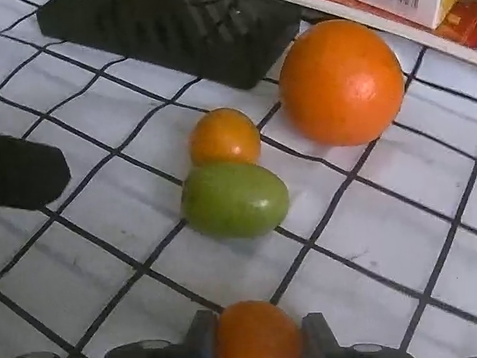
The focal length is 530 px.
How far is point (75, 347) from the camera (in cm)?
16.6
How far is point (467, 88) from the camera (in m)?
0.252
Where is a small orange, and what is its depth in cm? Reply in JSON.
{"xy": [224, 135], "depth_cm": 19.9}
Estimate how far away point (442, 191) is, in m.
0.210
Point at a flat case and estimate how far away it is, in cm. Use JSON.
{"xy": [172, 21], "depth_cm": 27.6}
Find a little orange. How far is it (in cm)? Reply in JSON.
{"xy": [258, 345], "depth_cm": 13.7}
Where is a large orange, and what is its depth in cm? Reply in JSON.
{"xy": [341, 84], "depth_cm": 19.4}
